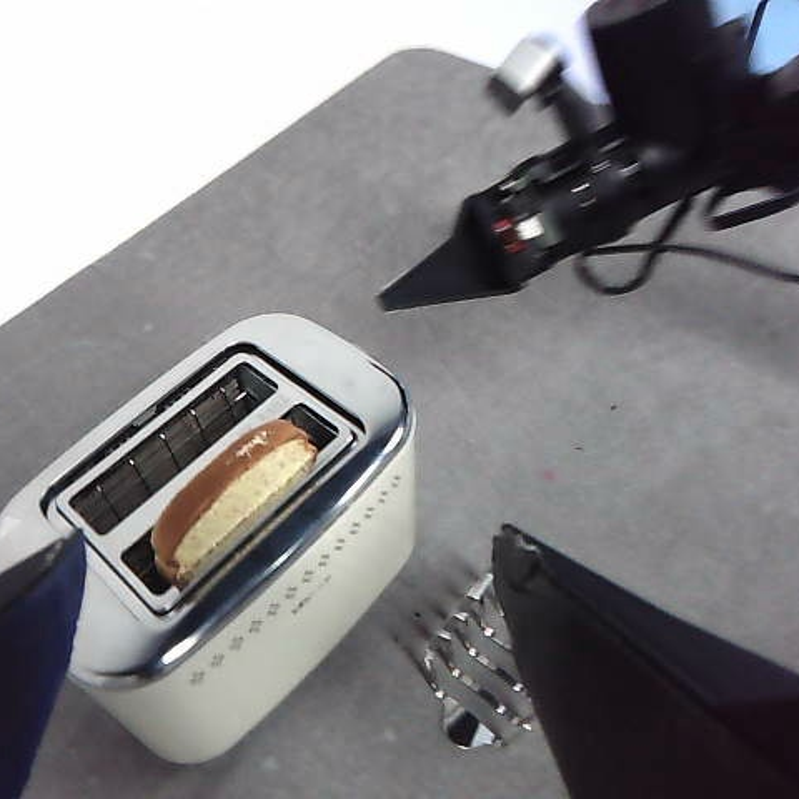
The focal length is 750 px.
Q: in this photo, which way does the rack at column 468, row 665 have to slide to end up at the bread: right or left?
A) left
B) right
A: A
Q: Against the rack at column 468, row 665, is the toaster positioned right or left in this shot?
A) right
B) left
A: B
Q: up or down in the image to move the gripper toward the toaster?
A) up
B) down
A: B
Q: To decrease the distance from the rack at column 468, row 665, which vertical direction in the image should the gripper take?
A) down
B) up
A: A
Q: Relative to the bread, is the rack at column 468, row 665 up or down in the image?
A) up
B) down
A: B
